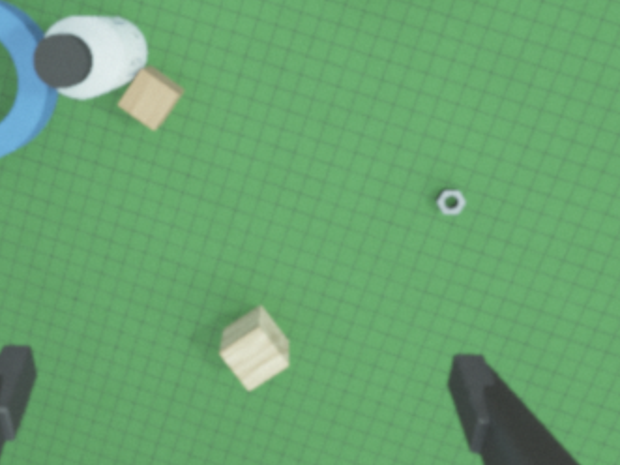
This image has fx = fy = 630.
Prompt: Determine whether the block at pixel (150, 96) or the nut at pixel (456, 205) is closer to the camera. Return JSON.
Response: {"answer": "block"}

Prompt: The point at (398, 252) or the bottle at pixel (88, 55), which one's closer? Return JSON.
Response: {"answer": "bottle at pixel (88, 55)"}

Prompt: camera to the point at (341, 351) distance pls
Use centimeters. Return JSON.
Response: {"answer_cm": 49.6}

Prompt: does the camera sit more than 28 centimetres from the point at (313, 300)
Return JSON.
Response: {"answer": true}

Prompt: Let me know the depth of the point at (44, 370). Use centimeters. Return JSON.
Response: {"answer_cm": 49.1}

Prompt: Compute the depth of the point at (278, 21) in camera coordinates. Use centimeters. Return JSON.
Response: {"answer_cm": 41.4}

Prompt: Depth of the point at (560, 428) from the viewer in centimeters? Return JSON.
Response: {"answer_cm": 52.2}

